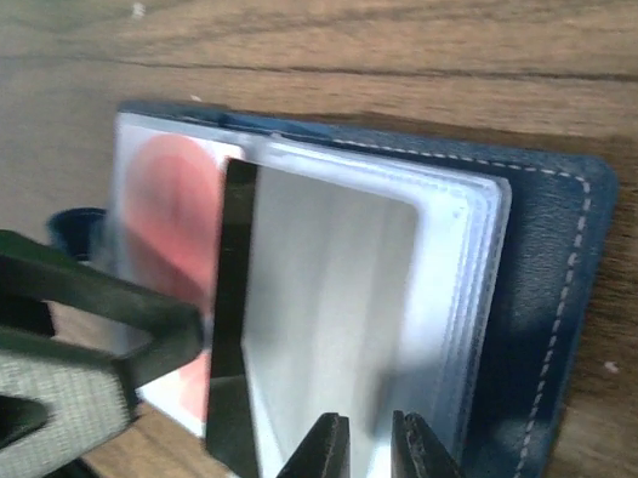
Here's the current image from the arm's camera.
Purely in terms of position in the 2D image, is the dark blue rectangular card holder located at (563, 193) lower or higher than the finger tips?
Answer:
Higher.
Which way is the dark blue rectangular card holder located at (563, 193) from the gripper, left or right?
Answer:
Right.
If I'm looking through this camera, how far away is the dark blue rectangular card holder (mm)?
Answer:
78 mm.
